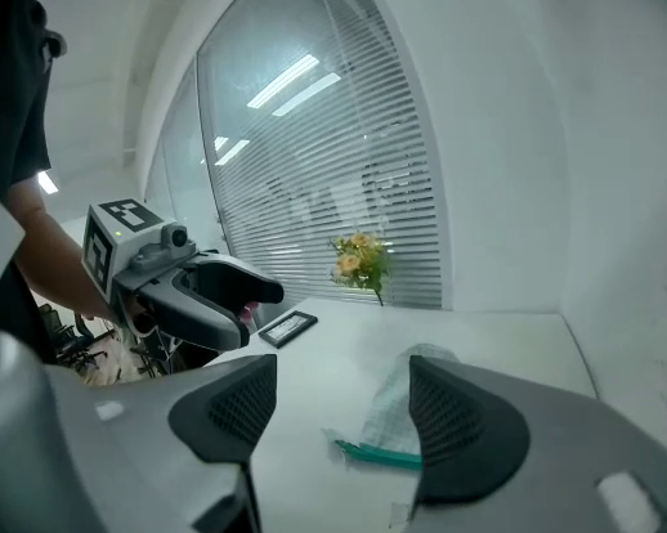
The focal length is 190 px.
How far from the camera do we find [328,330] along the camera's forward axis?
54.3cm

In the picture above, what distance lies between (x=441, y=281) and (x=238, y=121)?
1043 millimetres

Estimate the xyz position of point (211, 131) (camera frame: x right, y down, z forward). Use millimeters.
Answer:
(-690, -745, 855)

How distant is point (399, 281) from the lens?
0.566 metres

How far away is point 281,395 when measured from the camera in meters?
0.344

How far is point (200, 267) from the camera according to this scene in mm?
175

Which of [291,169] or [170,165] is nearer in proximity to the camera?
[291,169]

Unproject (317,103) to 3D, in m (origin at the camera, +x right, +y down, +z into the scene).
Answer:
(-0.055, -0.514, 0.502)

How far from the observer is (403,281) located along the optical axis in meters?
0.558

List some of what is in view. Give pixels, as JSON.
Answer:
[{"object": "zipper", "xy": [376, 451]}]

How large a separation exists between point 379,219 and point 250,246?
71.1 cm

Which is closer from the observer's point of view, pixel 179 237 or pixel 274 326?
pixel 179 237

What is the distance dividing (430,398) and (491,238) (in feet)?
1.506

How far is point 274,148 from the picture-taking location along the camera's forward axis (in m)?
0.661

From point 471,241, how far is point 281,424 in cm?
55.1

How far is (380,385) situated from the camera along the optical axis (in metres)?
0.323

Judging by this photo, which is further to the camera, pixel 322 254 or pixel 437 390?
pixel 322 254

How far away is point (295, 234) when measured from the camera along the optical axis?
0.752 m
